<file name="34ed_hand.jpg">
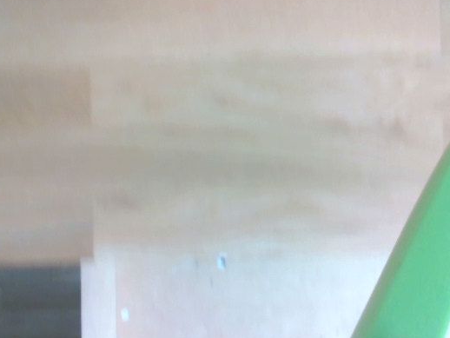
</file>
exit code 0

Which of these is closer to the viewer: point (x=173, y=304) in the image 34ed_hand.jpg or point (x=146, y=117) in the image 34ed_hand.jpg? point (x=146, y=117) in the image 34ed_hand.jpg
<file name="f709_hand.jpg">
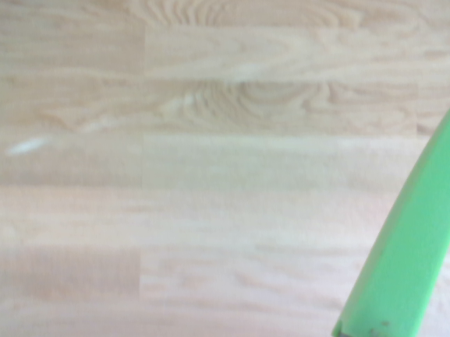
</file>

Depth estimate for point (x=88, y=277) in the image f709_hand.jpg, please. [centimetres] 42.8 centimeters
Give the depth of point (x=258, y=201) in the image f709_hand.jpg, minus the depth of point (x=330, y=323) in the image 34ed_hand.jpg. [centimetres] -14.7 centimeters
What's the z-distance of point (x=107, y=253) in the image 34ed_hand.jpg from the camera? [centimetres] 37.6 centimeters
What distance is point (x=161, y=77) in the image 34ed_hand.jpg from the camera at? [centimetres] 37.5 centimeters
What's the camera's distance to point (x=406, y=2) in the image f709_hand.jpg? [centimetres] 43.2 centimeters
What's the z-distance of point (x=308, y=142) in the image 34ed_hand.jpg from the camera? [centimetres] 37.4 centimeters
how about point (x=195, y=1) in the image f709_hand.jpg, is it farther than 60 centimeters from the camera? no
